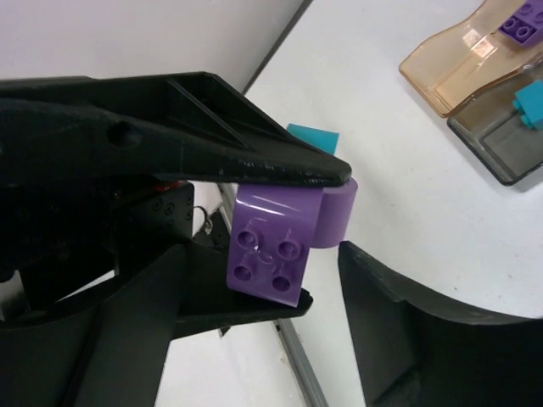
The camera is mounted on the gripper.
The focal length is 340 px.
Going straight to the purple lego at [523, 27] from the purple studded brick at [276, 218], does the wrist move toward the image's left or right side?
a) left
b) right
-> b
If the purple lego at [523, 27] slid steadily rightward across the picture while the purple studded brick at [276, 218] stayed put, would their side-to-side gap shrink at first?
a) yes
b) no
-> b
